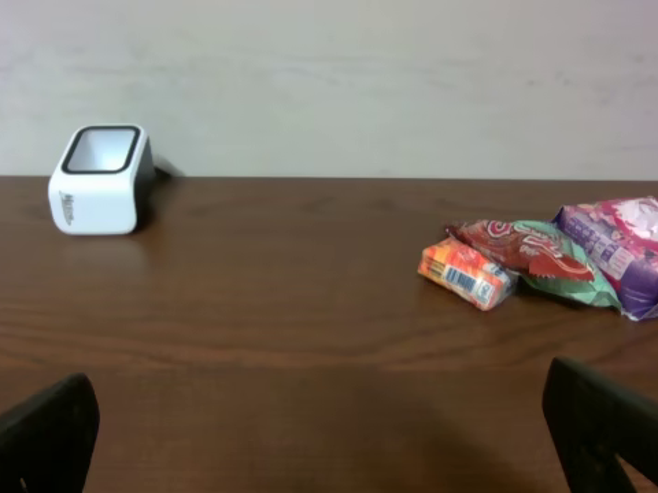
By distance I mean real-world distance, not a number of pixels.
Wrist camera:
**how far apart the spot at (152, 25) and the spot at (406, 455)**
0.530 meters or so.

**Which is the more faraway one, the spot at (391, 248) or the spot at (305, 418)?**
It would be the spot at (391, 248).

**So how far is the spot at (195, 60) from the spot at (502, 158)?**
Estimated: 0.426 meters.

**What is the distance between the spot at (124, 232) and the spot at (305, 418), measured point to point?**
Looks like 0.302 meters.

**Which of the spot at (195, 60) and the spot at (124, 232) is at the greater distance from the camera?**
My answer is the spot at (195, 60).

